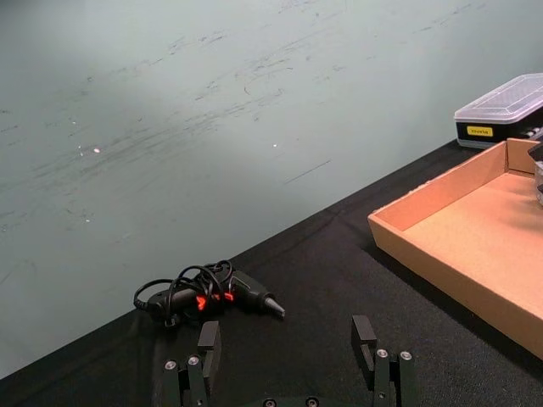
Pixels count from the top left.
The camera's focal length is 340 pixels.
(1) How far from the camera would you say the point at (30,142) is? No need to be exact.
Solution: 58 cm or so.
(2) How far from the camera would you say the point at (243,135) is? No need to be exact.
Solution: 69 cm or so.
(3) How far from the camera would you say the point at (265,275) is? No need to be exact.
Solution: 39 cm or so.
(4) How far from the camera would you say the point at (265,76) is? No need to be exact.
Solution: 66 cm or so.
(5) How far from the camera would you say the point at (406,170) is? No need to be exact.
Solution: 49 cm or so.
